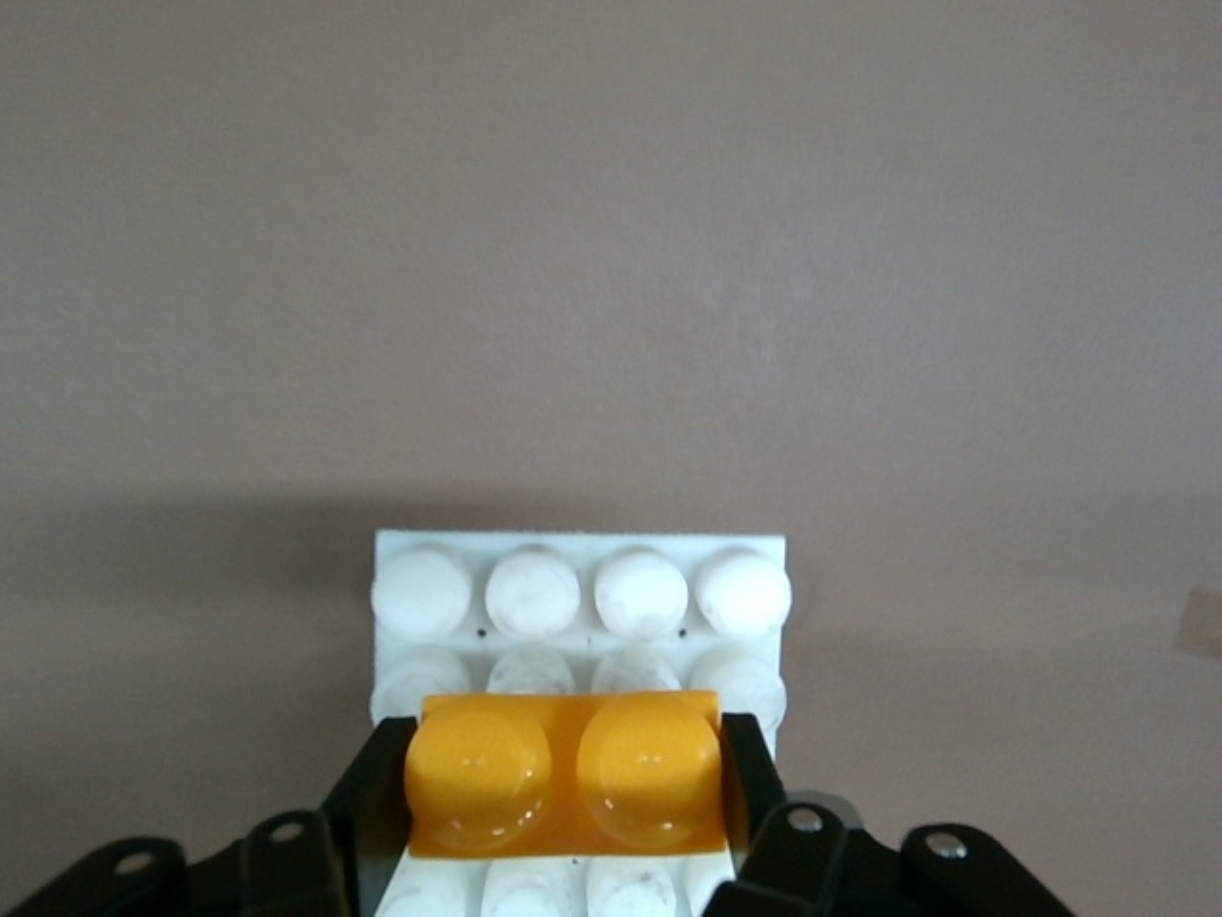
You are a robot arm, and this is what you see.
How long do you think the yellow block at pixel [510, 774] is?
Estimated 2.2 in.
